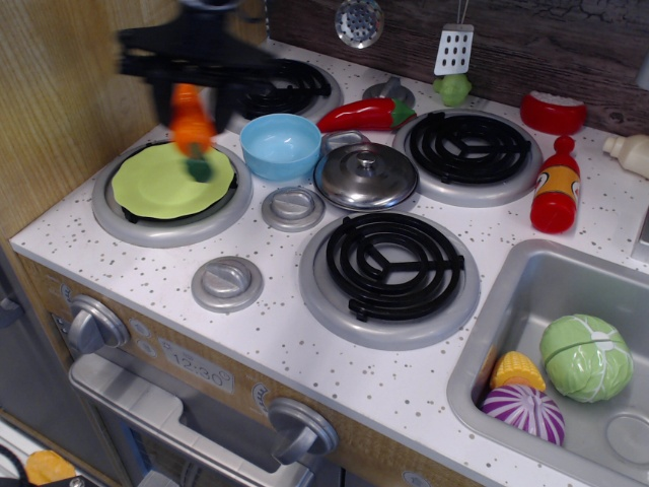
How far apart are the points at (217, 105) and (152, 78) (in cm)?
5.1
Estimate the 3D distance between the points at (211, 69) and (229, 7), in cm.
6.5
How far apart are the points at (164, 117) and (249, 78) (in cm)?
6.6
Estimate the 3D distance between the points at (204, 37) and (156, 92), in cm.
5.5
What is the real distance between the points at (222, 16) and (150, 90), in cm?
7.9
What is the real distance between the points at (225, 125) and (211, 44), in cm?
7.1
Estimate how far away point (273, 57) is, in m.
0.417
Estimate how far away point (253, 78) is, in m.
0.426
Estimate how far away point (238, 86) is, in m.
0.416
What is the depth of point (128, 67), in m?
0.402
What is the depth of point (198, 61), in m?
0.395
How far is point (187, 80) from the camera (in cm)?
41.8
